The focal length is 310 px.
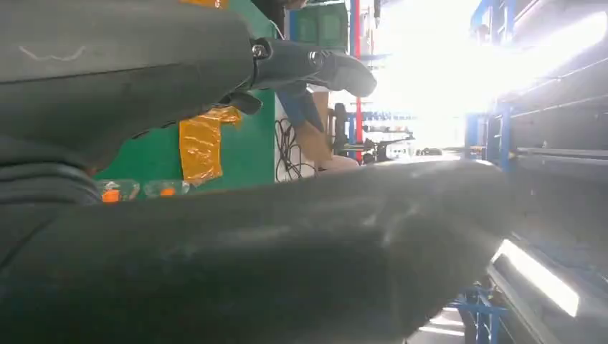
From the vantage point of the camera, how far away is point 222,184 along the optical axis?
0.685 m
